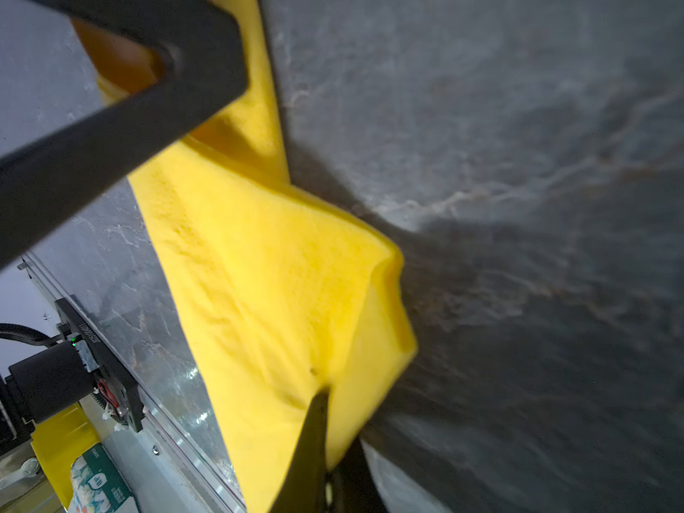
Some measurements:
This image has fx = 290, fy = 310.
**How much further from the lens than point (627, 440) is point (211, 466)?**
I'd say 0.150 m.

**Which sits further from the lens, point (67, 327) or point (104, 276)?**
Point (67, 327) is the farther one.

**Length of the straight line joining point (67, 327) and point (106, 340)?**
Estimated: 0.112 m.

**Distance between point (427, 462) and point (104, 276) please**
Straight line: 0.247 m.

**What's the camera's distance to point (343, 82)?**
Close to 0.061 m.

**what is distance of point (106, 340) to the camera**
0.283 m or so.

